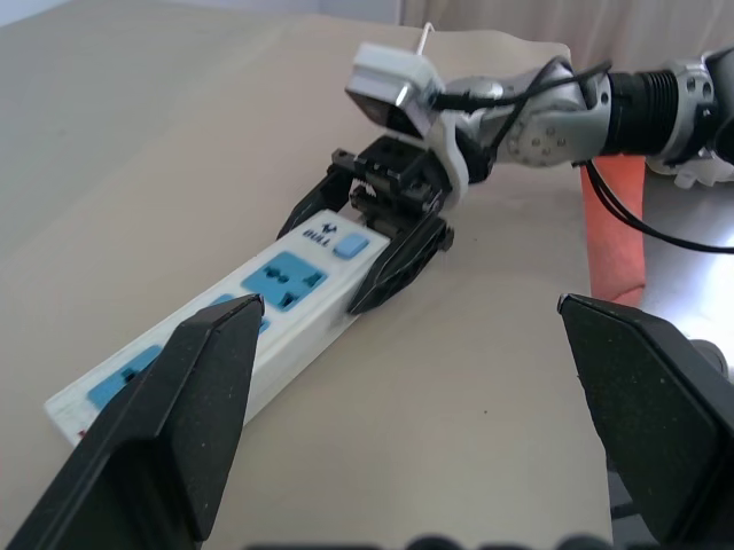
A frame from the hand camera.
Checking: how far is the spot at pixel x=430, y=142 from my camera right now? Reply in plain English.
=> The depth of the spot at pixel x=430, y=142 is 10.1 in.
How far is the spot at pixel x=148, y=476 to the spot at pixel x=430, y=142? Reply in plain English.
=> The distance from the spot at pixel x=148, y=476 to the spot at pixel x=430, y=142 is 9.0 in.
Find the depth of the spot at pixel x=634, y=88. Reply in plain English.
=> From the lens, the spot at pixel x=634, y=88 is about 11.0 in away.
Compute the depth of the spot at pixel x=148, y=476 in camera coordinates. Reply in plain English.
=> The distance between the camera and the spot at pixel x=148, y=476 comes out to 2.4 in.
